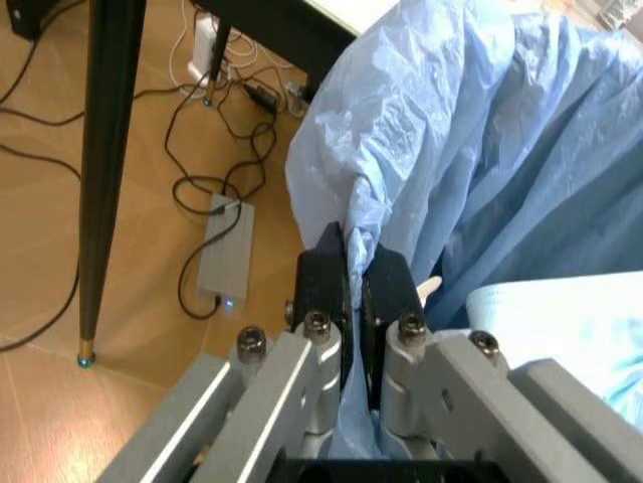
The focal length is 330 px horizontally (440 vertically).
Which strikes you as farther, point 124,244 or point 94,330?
point 124,244

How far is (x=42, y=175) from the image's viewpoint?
2.781 feet

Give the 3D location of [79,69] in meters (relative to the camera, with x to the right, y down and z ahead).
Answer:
(-0.770, -0.414, 1.028)

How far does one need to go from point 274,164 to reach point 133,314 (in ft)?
2.03

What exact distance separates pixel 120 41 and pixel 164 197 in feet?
2.30

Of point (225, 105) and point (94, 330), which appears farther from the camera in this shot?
point (225, 105)

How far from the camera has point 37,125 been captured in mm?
897

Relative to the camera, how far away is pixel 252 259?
1006 millimetres

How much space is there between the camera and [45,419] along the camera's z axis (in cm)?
65.3

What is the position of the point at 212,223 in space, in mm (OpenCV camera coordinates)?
(-316, -41, 954)

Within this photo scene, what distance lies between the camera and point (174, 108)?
1.12 metres

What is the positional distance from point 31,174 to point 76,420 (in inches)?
19.89

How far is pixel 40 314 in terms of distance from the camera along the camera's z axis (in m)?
0.72

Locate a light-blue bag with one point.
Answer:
(483, 151)

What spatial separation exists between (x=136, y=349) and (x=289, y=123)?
86.5cm

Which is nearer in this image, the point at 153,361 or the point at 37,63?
the point at 153,361

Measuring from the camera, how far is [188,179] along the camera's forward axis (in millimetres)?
1029

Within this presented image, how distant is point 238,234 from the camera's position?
97.0 cm
